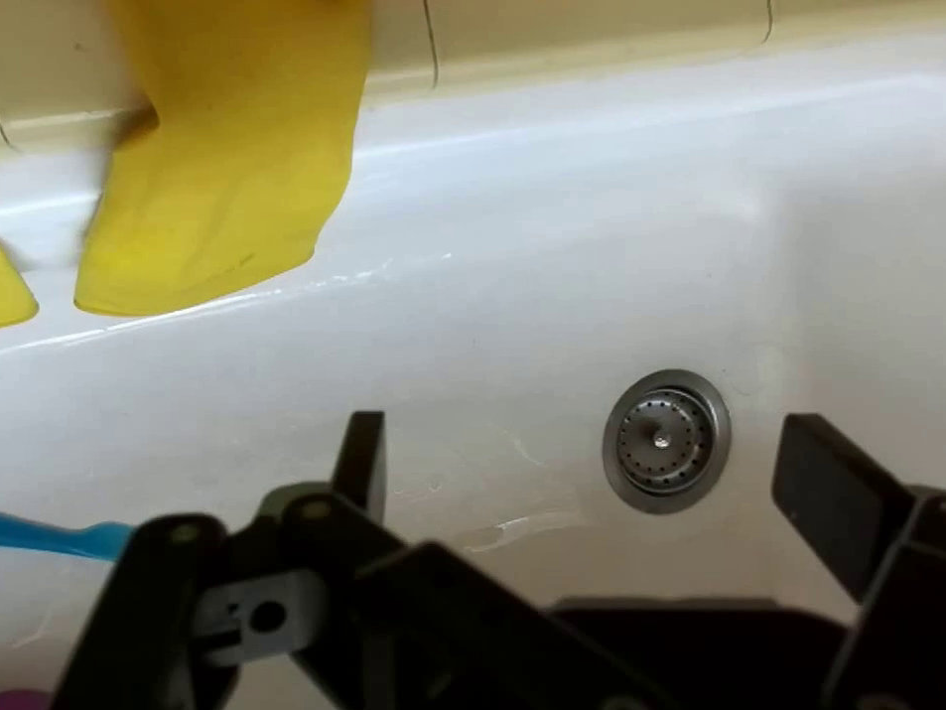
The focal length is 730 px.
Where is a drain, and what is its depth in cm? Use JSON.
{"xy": [666, 438], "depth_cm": 56.0}
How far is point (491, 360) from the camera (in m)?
0.502
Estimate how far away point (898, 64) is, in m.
0.376
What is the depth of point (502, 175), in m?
0.457
